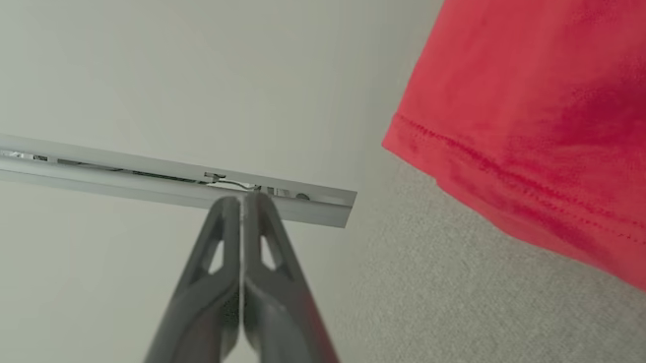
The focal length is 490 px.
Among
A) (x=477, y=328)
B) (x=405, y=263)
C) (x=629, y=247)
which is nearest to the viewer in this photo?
(x=629, y=247)

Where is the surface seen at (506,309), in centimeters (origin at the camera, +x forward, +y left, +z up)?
(24.4, -8.3, -5.9)

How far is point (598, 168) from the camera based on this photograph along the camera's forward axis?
0.16m

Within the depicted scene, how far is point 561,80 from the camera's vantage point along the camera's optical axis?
0.16m

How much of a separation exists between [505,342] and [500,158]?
9.8cm

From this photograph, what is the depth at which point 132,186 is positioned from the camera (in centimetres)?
73.5

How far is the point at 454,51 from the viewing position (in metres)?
0.21

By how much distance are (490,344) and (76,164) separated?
26.08 inches

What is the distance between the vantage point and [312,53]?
2.282ft

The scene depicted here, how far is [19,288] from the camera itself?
783mm

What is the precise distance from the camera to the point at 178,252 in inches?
31.53

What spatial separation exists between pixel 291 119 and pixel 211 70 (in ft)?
0.47

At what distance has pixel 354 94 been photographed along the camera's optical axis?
739mm

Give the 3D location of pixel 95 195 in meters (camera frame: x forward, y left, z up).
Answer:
(0.729, 0.362, -0.023)

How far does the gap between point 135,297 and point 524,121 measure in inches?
31.50

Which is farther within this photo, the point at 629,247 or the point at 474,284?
the point at 474,284

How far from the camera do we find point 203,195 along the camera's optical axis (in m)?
0.76

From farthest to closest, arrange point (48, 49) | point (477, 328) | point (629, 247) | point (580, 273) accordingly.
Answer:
point (48, 49) > point (477, 328) > point (580, 273) > point (629, 247)

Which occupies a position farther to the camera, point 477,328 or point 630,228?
point 477,328

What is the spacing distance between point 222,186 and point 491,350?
57.6 centimetres

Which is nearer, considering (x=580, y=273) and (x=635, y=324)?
(x=635, y=324)

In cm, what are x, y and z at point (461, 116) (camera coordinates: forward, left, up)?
(21.0, -5.5, 2.7)

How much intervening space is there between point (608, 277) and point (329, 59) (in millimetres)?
556
